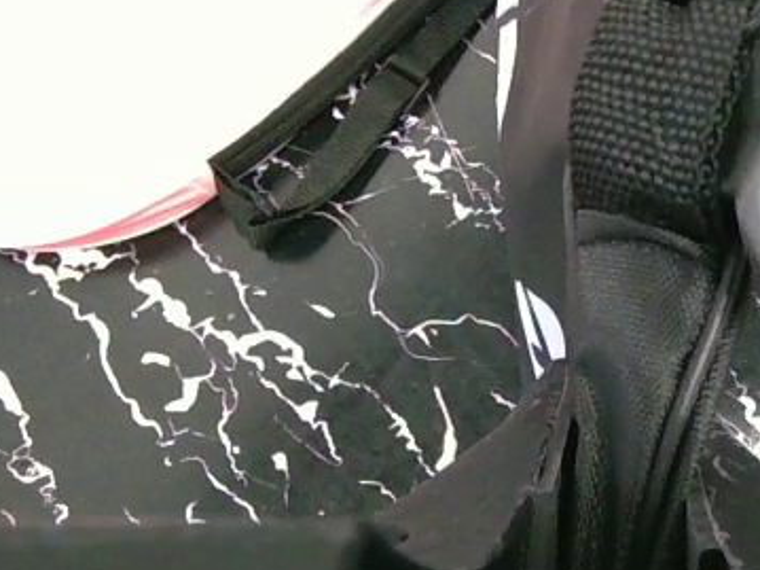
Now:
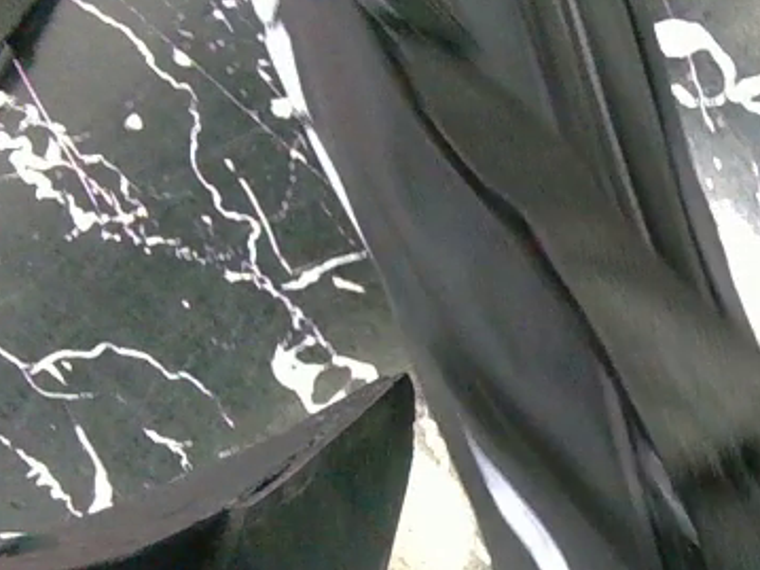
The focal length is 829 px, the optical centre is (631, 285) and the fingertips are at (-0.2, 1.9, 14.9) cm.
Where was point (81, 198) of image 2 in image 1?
[462, 195]
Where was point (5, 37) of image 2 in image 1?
[427, 74]
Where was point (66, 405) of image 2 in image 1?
[429, 367]
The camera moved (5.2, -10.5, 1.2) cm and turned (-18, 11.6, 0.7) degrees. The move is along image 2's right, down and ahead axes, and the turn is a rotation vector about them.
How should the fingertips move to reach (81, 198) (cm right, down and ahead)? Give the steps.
In image 1: (462, 195)
Lens distortion: small
With the camera's turn undone = (462, 195) rotated by (18, -11.6, -0.7) degrees = (247, -102)
Disparity in y = -102 - 198 = -300 px
Pixels from centre = -102 - 285 = -387 px
Depth = (focal length · move down - pixels from centre · move ahead) / disparity = (829 · (-10.5) - (-387) · 1.2) / (-300) = (-8704.5 - (-464.4)) / (-300) = -8240.1 / (-300) = 27.5 cm
Right of the camera ≈ -18.5 cm
Down from the camera ≈ -2.9 cm
From the fingertips = (right, down, depth) - fingertips = (-18.5, -2.9, 27.5) - (-0.2, 1.9, 14.9) = (-18.3, -4.8, 12.6) cm
Is that point where the fingertips would close? no
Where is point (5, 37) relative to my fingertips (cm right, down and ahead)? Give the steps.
In image 1: (427, 74)
Lens distortion: small
With the camera's turn undone = (427, 74) rotated by (18, -11.6, -0.7) degrees = (182, -269)
Disparity in y = -269 - 37 = -306 px
Pixels from centre = -269 - 285 = -554 px
Depth = (focal length · move down - pixels from centre · move ahead) / disparity = (829 · (-10.5) - (-554) · 1.2) / (-306) = (-8704.5 - (-664.8)) / (-306) = -8039.7 / (-306) = 26.3 cm
Right of the camera ≈ -20.2 cm
Down from the camera ≈ -8.0 cm
From the fingertips = (right, down, depth) - fingertips = (-20.2, -8.0, 26.3) - (-0.2, 1.9, 14.9) = (-20.0, -9.9, 11.4) cm
Is that point where the fingertips would close? no
